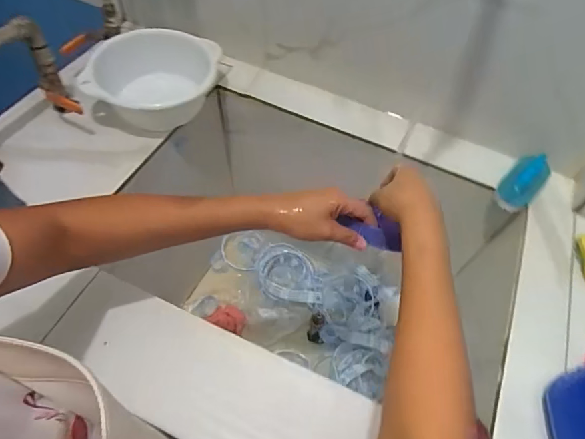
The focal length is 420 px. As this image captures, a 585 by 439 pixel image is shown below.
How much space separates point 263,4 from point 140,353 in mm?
645

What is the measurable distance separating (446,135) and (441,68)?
115 mm

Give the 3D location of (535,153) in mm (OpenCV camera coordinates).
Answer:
(410, -112, 714)

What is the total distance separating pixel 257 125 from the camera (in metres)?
0.863

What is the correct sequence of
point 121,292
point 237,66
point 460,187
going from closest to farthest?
point 121,292 → point 460,187 → point 237,66

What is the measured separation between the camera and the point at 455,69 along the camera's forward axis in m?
0.694

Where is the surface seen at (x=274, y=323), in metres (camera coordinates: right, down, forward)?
(-0.040, 0.232, 0.945)

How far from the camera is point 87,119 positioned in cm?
72.5

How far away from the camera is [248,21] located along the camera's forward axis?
842 mm

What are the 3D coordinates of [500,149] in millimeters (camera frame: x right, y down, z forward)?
(364, -123, 738)

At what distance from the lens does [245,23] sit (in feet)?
2.775

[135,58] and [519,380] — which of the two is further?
[135,58]

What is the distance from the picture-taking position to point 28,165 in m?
0.677

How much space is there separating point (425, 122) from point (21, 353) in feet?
2.337

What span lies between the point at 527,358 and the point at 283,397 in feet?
1.133

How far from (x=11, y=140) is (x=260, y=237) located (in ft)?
1.821

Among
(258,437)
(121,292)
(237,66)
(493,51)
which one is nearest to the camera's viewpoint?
(258,437)

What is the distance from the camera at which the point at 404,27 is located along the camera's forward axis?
66.7 cm

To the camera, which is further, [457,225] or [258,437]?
[457,225]

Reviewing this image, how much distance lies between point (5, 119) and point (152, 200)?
0.430 meters

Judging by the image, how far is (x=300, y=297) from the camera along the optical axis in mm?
962

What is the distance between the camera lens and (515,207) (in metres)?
0.659
